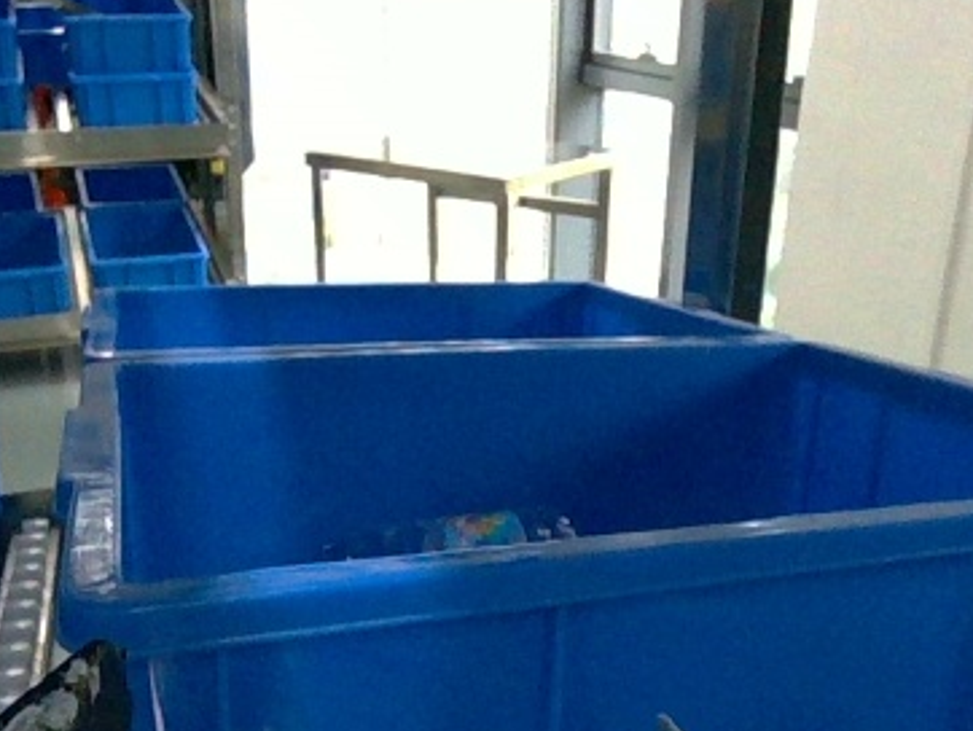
Prompt: my fingertips and the big bin at [681, 646]: how far apart (cm)?
Response: 25.5 cm

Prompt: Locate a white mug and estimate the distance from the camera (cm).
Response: not in view

